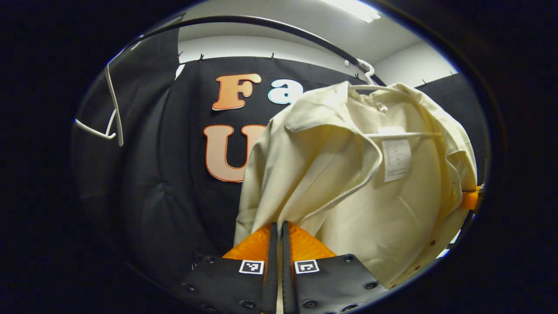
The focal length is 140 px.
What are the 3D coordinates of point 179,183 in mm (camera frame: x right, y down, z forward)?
(-488, 140, 560)

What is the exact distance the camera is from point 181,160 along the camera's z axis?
22.80 inches

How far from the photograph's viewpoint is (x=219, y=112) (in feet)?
2.061

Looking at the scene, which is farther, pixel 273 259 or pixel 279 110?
pixel 279 110

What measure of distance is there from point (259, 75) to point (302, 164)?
0.866 m

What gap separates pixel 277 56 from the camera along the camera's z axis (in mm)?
877

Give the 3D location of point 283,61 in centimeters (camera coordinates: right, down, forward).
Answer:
(4.2, -84.1, 81.9)

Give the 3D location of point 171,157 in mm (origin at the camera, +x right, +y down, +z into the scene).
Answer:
(-537, -10, 559)

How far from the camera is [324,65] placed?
86.8cm

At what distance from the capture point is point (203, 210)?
22.62 inches

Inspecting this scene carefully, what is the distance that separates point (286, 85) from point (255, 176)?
785 mm

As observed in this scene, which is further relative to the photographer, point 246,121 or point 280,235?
point 246,121

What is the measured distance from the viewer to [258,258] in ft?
0.248

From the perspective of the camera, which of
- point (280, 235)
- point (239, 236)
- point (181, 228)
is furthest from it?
point (181, 228)

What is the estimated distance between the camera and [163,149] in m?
0.539

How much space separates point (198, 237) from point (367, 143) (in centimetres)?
82.2

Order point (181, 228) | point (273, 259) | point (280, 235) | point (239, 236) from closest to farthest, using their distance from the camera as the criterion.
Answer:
point (273, 259), point (280, 235), point (239, 236), point (181, 228)

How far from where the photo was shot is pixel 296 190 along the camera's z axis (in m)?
0.135

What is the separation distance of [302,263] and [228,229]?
2.113ft

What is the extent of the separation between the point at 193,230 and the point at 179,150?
47.3cm

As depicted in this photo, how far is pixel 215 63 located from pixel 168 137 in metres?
0.689

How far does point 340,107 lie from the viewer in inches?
5.48
